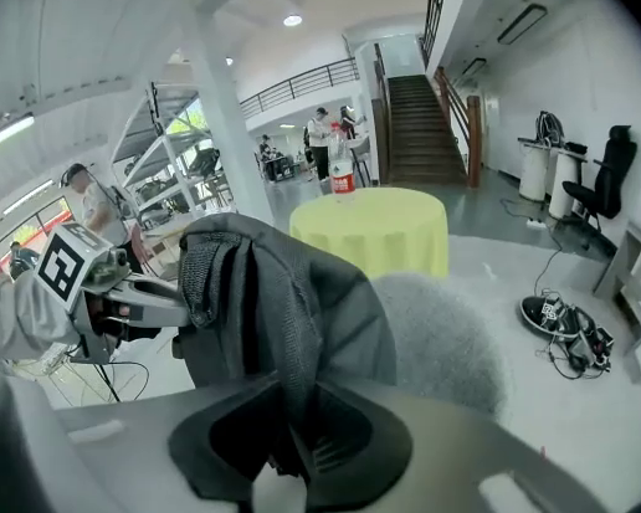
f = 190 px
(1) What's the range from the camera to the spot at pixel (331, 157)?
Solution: Close to 28.3 inches.
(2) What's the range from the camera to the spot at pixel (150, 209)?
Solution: Close to 84.3 inches.
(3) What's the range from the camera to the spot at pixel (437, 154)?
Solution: Close to 112.4 inches.
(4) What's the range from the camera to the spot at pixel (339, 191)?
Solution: Close to 30.2 inches.
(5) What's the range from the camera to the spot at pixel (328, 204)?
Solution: Close to 33.0 inches.
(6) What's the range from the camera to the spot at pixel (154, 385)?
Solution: Close to 32.8 inches.
